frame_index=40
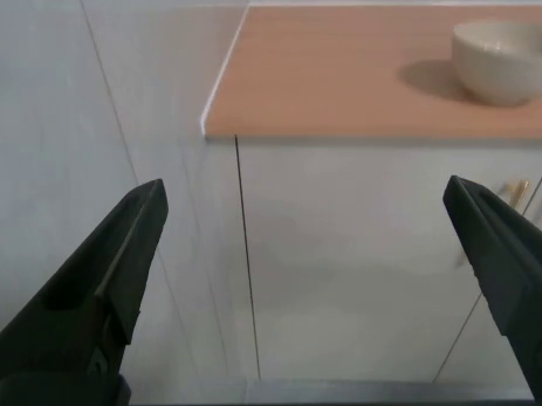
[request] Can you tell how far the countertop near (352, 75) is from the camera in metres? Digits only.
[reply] 0.536
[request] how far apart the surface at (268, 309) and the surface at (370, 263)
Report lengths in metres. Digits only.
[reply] 0.210
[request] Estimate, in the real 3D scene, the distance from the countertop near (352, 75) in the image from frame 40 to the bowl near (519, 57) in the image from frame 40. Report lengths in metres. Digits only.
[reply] 0.207
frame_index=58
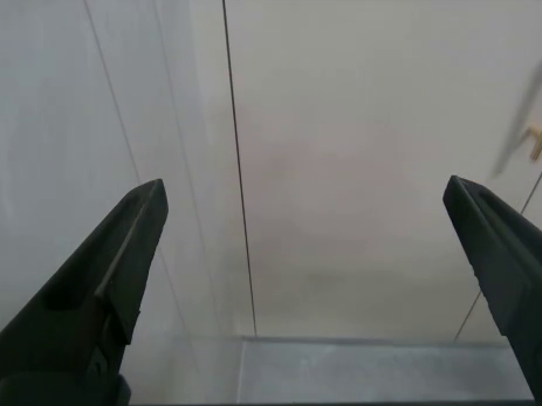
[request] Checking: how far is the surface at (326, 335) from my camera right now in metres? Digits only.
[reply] 0.754
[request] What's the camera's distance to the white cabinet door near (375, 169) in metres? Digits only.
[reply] 0.488
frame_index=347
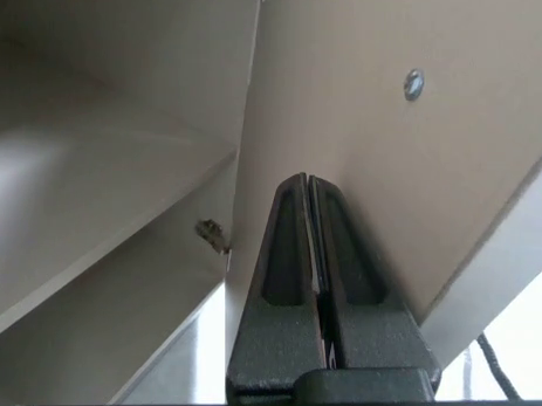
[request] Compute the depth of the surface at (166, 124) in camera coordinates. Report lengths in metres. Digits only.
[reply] 0.527
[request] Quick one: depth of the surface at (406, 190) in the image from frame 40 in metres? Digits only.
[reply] 0.492
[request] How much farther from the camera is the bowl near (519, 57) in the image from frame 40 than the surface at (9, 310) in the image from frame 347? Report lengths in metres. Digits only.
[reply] 0.090
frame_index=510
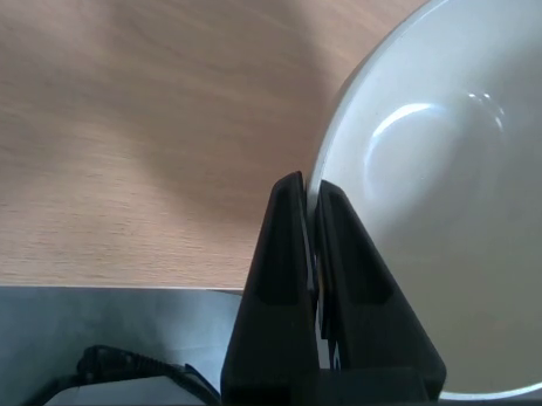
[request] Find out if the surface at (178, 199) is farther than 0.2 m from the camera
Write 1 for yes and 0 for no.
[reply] 0
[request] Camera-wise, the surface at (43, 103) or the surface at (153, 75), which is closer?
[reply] surface at (43, 103)
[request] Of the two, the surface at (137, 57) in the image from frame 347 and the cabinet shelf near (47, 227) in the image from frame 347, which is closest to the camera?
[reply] cabinet shelf near (47, 227) in the image from frame 347
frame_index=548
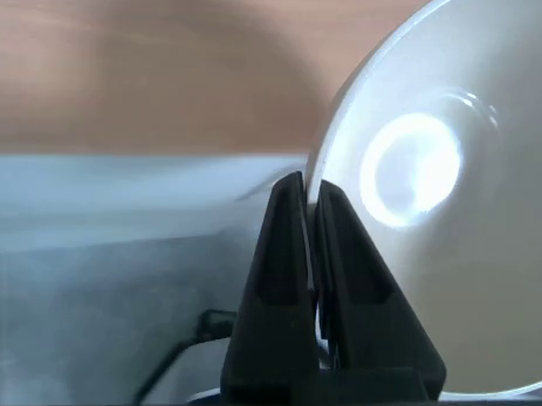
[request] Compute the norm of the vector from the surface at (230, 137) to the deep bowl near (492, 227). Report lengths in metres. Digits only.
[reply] 0.133
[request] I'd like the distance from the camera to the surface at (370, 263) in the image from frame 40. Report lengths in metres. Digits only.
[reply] 0.594
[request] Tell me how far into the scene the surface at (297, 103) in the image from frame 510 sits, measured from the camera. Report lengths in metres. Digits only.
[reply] 0.210
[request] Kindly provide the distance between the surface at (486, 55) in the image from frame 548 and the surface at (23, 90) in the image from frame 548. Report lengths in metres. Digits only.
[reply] 0.190
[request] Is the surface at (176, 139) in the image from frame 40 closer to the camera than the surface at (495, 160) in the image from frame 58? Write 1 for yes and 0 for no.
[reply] 1
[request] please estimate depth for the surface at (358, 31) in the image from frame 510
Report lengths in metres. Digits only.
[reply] 0.252
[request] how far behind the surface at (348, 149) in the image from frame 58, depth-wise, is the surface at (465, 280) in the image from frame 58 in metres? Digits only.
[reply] 0.159
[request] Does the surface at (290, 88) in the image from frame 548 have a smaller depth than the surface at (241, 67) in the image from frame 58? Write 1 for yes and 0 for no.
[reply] 1
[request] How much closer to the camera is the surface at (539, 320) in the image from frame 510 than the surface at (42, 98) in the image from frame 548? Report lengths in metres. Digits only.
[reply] 0.024
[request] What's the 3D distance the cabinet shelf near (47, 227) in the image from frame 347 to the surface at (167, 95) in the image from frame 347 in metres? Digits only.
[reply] 0.243
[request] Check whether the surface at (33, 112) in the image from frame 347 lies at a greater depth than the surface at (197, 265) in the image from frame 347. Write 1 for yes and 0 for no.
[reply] 0
